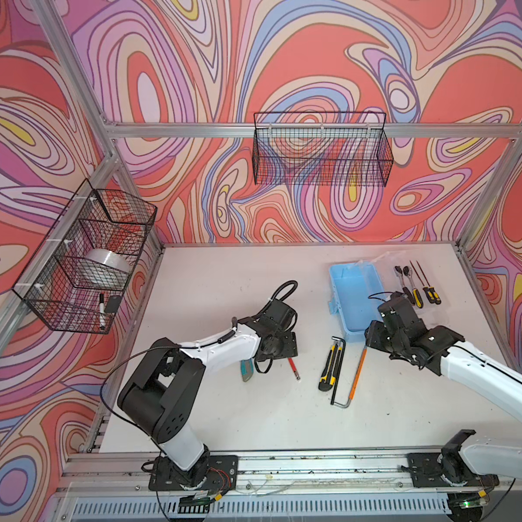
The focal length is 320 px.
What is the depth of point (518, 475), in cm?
53.0
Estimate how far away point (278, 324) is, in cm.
72.7
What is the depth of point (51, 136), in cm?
73.8
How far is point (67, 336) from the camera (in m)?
0.778
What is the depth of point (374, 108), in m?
0.910
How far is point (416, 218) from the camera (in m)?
1.208
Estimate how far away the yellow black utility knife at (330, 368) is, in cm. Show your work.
Opposite edges: (324, 391), (337, 345)
Physical size ~ 13.8 cm
Size in the image = sqrt((337 - 324)**2 + (391 - 345)**2) = 48 px
Distance from the camera = focal length * physical size / size in the image = 320 * 13.8 / 48 = 92.0 cm
